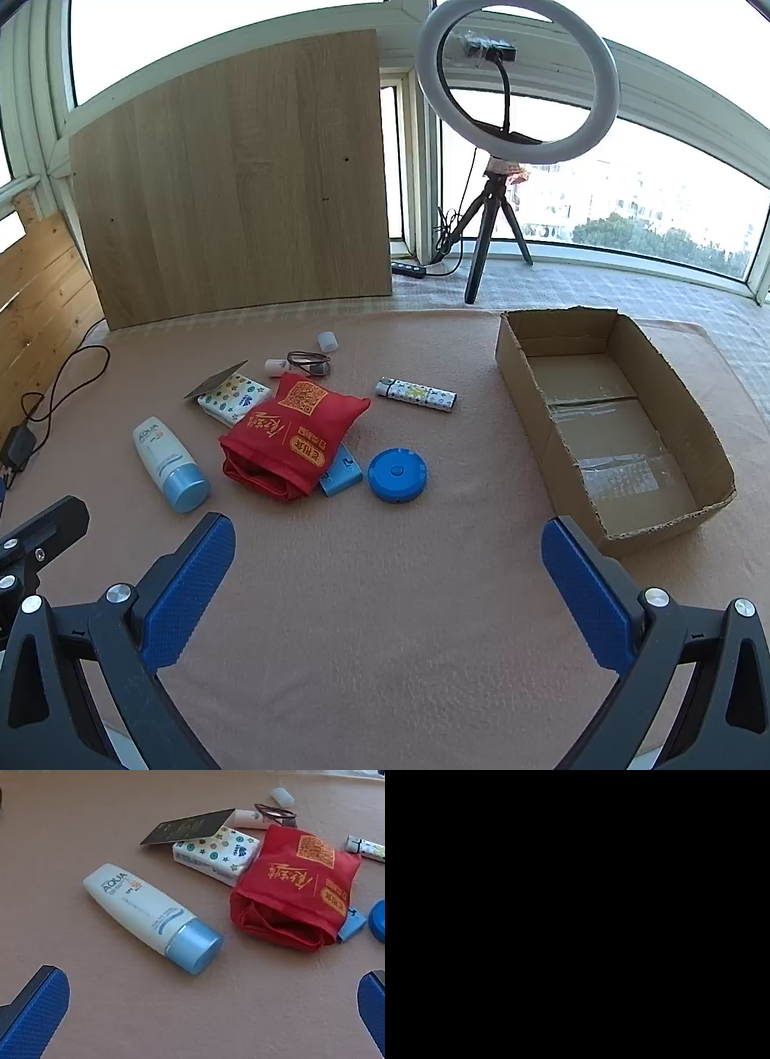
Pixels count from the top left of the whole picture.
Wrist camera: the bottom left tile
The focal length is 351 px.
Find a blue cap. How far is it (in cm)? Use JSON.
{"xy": [195, 947], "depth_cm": 27.4}
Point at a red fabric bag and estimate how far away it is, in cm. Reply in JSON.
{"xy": [292, 888], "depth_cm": 29.8}
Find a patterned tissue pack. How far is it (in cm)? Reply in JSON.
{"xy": [217, 854], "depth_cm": 34.2}
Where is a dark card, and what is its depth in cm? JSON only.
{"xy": [187, 826], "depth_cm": 36.8}
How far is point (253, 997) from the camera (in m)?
0.275
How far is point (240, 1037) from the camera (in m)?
0.252
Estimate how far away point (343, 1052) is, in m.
0.241
